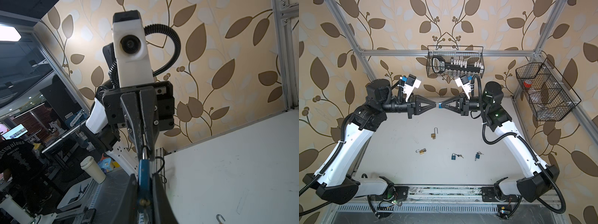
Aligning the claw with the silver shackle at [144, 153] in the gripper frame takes 1 millimetre right and 4 millimetres up.
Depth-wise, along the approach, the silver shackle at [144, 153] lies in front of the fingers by 22 millimetres.
